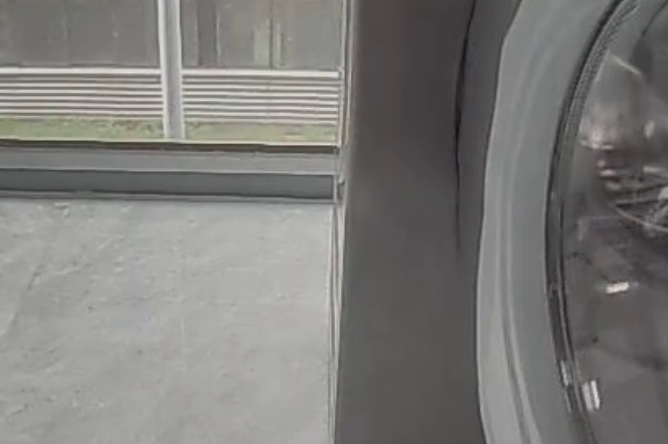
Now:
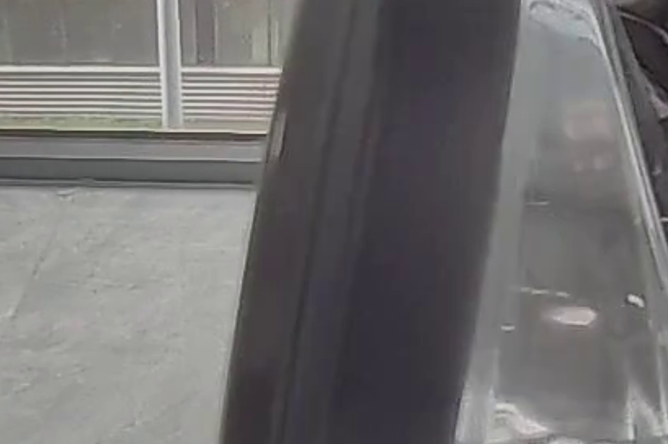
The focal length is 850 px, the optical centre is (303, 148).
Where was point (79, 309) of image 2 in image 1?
[76, 327]
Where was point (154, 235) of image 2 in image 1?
[152, 249]
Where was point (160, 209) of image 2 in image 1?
[159, 222]
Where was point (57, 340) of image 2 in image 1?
[54, 360]
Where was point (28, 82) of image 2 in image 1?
[26, 93]
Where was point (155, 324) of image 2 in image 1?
[154, 343]
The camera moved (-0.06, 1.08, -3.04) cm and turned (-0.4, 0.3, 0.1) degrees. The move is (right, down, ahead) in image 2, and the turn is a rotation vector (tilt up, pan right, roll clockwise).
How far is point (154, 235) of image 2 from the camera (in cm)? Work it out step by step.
In image 1: (152, 249)
Lens distortion: small
Corrected for the turn = (152, 249) rotated by (0.4, -0.3, -0.1) degrees = (148, 243)
Parallax in y = 243 - 235 = 8 px, too small to triangulate
Estimated depth ≈ 124.0 cm
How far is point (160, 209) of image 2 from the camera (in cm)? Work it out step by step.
In image 1: (159, 222)
Lens distortion: small
Corrected for the turn = (159, 222) rotated by (0.4, -0.3, -0.1) degrees = (155, 216)
Parallax in y = 216 - 209 = 7 px, too small to triangulate
Estimated depth ≈ 131.7 cm
